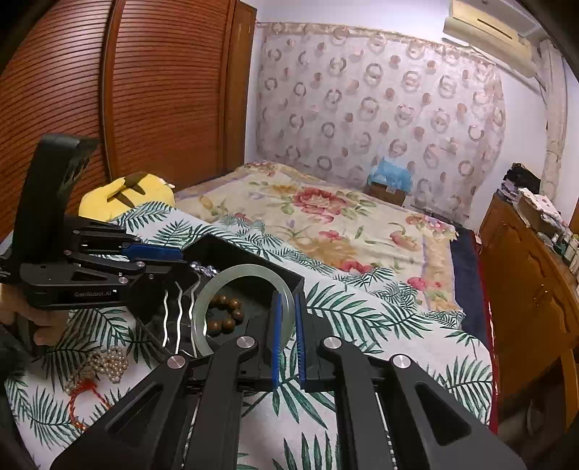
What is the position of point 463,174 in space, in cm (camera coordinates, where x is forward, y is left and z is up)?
(137.1, -146.0, 58.2)

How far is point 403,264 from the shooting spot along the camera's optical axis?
2.522 feet

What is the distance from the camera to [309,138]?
190.6 cm

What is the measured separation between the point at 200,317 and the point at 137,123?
97.8 cm

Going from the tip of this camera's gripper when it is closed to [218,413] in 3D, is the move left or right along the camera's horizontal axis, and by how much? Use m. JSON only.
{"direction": "left", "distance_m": 0.020}

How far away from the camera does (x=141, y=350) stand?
0.570ft

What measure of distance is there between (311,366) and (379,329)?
7.29 inches

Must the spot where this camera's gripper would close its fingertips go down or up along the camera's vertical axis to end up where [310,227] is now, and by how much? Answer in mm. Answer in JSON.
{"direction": "up", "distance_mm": 106}

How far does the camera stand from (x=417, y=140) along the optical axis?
148.7cm

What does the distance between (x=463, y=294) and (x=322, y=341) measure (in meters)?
0.874

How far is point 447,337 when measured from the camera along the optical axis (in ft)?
0.673

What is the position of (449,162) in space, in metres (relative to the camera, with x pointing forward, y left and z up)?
(1.400, -1.342, 0.678)

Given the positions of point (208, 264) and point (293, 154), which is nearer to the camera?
point (208, 264)

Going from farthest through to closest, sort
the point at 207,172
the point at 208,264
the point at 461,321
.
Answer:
1. the point at 207,172
2. the point at 461,321
3. the point at 208,264

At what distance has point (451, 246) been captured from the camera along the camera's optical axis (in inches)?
35.50

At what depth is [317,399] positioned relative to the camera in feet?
0.524

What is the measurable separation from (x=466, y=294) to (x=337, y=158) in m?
1.606

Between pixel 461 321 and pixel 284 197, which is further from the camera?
pixel 284 197

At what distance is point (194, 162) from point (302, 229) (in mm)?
729

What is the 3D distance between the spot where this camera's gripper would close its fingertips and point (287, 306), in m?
0.002

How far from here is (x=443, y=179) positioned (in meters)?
1.494

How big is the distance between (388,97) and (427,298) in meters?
1.640

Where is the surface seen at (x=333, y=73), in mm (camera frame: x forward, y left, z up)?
(1486, -388, 1477)

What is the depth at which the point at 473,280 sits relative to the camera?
69.7 centimetres

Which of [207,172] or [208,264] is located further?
[207,172]

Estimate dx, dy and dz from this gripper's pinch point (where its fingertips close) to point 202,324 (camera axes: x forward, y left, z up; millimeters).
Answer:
(3, 58, -17)

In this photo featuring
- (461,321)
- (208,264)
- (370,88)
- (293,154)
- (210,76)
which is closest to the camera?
(208,264)
